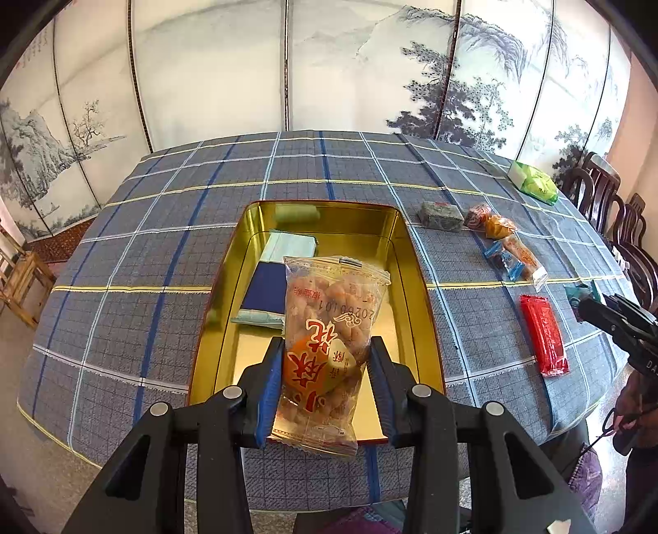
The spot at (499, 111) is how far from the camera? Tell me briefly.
62.5 cm or so.

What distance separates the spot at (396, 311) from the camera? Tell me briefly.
About 24.7 cm from the camera.

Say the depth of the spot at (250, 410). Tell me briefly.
Estimated at 7.2 cm.

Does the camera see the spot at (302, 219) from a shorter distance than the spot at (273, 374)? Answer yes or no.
no

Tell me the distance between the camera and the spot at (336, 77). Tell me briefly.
I'd estimate 56.5 cm.

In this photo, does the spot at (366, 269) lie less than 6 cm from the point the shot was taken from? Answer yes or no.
no

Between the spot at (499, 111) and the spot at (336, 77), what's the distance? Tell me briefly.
Straight line: 62.2 cm.

